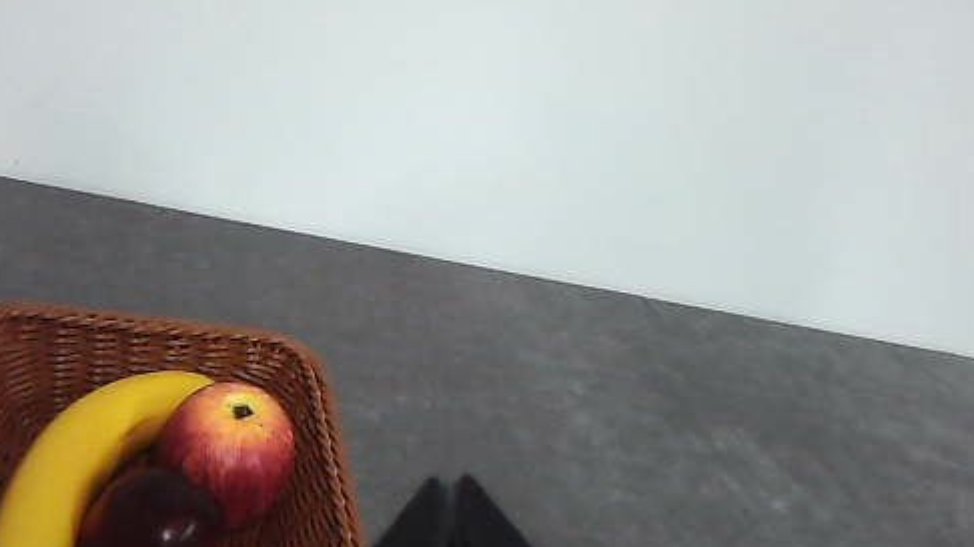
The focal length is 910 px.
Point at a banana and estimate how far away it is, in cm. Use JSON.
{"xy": [57, 487], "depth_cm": 42.5}
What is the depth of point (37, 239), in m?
0.661
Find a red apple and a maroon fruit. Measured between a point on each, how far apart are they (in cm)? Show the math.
Red apple: pixel (231, 449), depth ≈ 45.4 cm
Maroon fruit: pixel (147, 533), depth ≈ 40.8 cm
Offset across the image ≈ 3.9 cm
Depth offset = 45.4 − 40.8 = 4.6 cm
Total distance = √(offset across the image² + depth offset²) = √(3.9² + 4.6²) = 6.0 cm
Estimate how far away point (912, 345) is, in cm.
107.8
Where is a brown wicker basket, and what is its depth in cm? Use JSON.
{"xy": [299, 465], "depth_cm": 50.5}
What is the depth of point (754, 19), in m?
0.781
